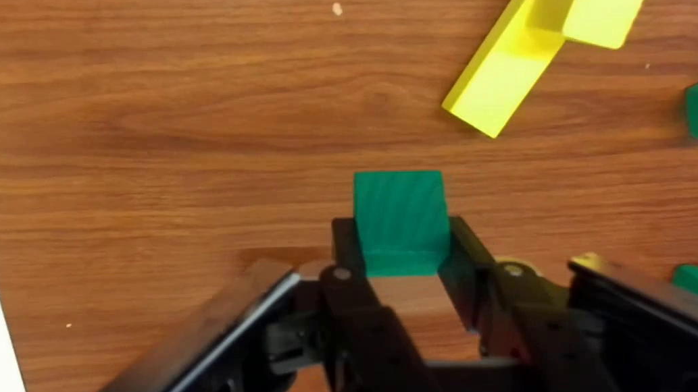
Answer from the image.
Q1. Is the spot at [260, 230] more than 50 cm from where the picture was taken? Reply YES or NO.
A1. NO

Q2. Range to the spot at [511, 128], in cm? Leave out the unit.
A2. 27.3

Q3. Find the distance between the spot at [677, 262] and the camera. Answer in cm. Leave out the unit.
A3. 31.7

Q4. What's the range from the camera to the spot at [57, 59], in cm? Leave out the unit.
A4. 23.5

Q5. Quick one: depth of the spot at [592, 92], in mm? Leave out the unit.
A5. 273

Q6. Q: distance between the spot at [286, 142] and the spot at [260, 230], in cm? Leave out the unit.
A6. 5.4

